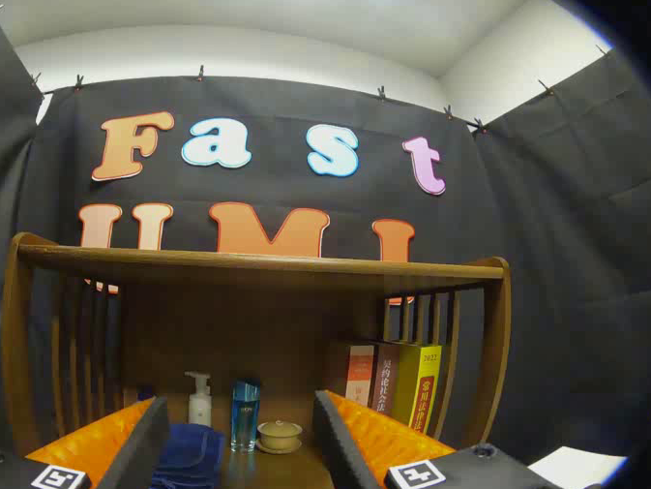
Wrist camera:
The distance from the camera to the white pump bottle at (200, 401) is 0.49 m.
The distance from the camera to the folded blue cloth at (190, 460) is 0.32 m.
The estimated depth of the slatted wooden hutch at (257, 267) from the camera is 0.28 m.
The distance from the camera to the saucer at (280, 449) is 0.47 m.
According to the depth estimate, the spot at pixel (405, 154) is 1.23 m from the camera.
